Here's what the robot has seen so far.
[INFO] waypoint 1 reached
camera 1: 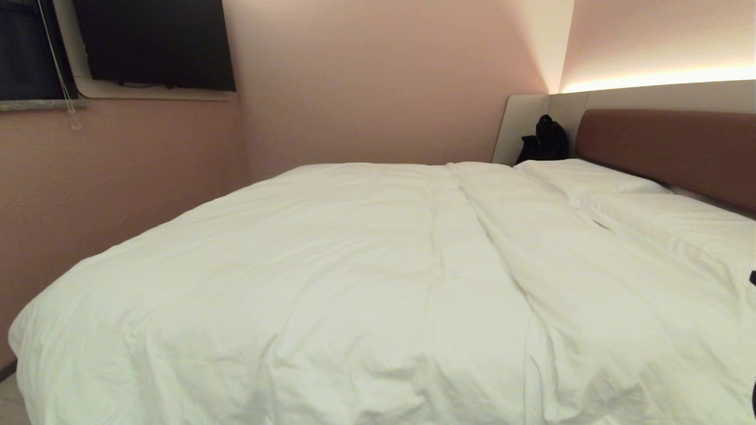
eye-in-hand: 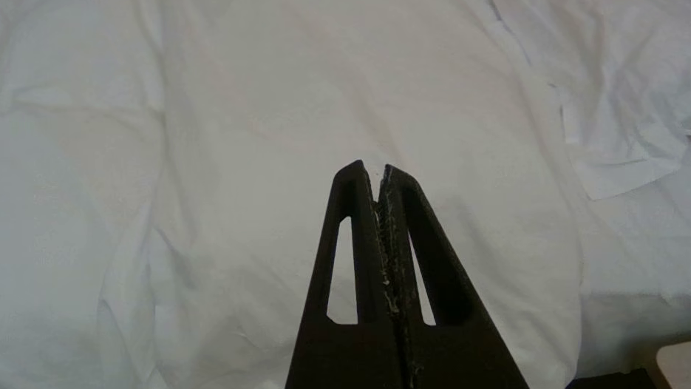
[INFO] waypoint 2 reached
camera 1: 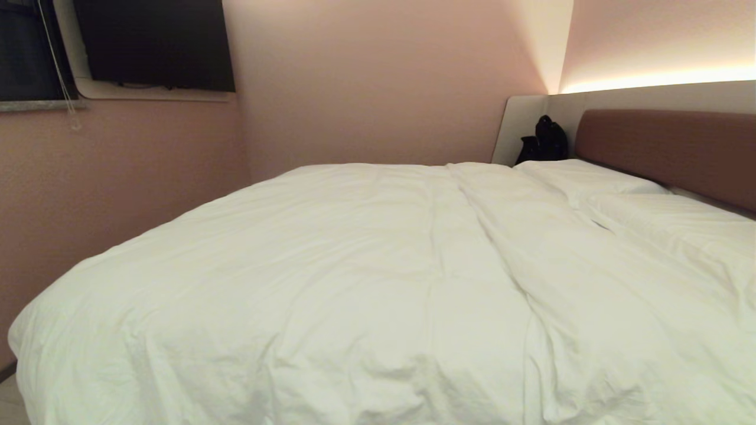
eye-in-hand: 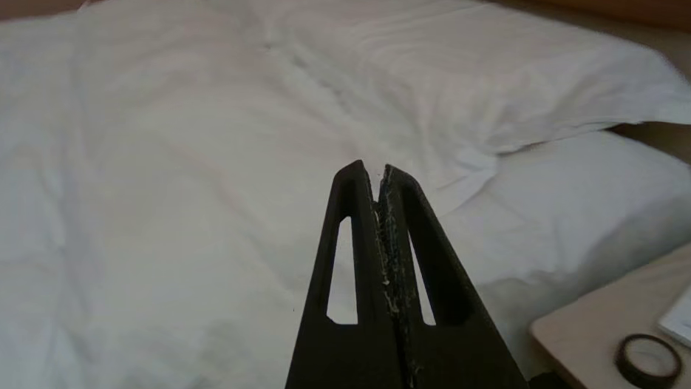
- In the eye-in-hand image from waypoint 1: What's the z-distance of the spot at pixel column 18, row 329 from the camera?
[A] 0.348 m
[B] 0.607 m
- A
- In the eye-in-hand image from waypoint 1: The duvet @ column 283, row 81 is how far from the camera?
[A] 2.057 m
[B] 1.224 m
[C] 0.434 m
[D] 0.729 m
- C
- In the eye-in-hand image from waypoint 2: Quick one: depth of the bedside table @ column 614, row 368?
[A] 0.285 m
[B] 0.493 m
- B
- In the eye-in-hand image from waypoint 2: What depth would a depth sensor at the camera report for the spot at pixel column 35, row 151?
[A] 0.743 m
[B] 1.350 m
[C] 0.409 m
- A
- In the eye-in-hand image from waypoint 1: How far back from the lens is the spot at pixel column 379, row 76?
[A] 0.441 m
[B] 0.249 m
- A
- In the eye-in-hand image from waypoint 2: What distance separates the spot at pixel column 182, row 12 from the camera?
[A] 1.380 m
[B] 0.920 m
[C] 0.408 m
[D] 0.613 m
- A
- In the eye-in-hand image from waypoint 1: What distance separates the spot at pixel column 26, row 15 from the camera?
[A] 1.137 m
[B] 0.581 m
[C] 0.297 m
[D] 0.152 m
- B
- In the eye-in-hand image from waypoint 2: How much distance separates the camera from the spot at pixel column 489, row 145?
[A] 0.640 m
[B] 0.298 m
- A
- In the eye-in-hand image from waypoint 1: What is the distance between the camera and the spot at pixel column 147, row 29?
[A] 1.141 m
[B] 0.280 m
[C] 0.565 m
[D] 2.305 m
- C
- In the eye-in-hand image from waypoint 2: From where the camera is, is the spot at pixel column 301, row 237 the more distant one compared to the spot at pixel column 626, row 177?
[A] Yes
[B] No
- B
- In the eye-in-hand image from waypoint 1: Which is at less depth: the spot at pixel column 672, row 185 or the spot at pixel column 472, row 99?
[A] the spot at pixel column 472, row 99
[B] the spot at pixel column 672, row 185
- A
